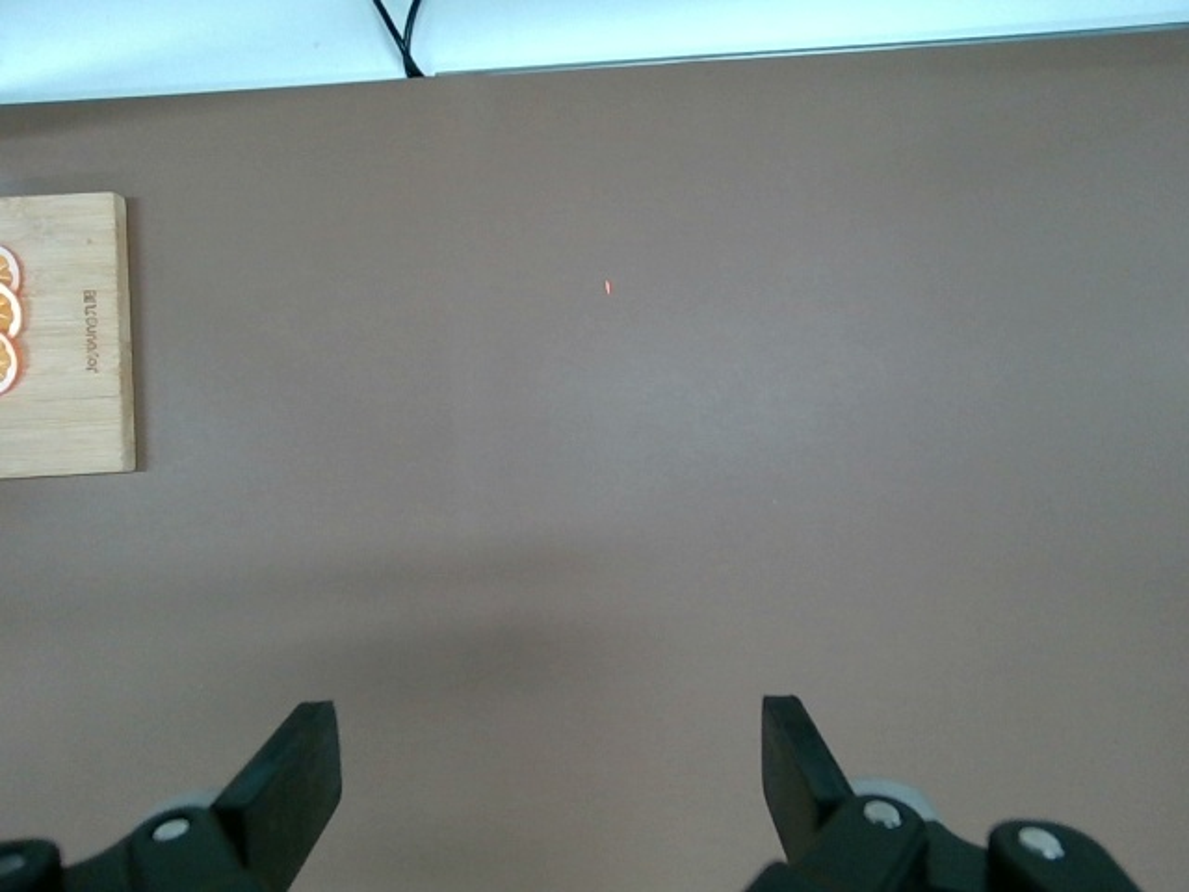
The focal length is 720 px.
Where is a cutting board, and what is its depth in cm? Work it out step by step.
Location: (64, 259)
Edge pixels: (67, 196), (67, 472)
Size in the image = 472 - 196 = 276 px
Real size ≈ 23.7 cm
Depth = focal length · real size / size in the image = 720 · 23.7 / 276 = 61.8 cm
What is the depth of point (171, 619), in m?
0.611
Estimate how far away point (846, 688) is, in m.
0.596
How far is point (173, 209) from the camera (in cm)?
62.2
